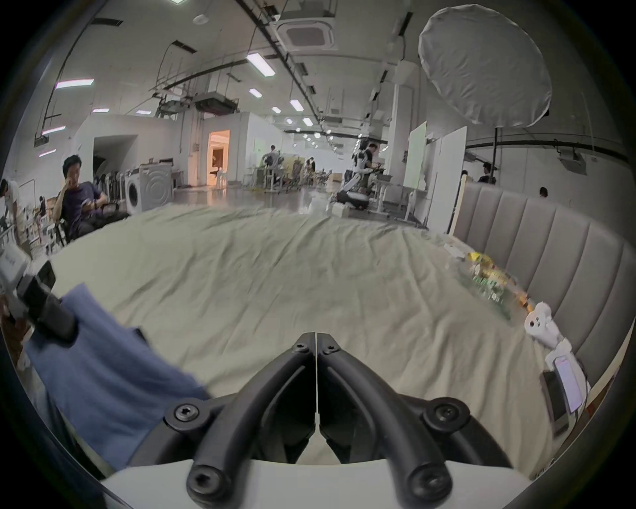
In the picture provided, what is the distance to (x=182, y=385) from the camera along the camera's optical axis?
0.508 ft

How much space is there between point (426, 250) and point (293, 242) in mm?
516

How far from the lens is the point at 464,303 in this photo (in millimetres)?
363

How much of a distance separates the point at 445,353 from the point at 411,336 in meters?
0.070

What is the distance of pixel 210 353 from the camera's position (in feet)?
0.693

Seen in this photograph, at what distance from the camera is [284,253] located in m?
0.523

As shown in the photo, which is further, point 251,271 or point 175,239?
point 175,239

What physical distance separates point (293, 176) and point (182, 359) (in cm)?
638.5

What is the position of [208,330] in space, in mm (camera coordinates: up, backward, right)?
(-119, -246, -171)

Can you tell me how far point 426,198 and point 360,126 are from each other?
494.9 cm

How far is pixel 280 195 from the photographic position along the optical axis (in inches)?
201.91

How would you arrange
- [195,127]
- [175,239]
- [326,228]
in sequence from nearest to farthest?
[175,239] < [326,228] < [195,127]

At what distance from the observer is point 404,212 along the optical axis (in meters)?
4.461

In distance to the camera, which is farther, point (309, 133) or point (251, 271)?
point (309, 133)

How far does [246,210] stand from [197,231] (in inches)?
15.32

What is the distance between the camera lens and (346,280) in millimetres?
426

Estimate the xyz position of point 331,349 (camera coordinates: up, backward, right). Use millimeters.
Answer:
(-49, -90, 7)

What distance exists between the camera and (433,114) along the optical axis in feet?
12.552

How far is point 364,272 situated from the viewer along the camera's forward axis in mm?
471

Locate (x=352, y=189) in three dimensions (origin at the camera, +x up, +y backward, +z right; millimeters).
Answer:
(1436, -3962, 757)

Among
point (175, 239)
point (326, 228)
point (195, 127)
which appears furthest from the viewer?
point (195, 127)

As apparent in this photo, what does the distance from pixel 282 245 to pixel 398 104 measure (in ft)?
18.953

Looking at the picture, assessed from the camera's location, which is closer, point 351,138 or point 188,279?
point 188,279
